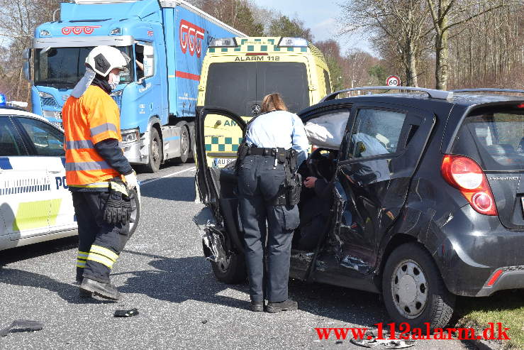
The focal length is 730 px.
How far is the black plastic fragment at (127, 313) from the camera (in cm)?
544.5
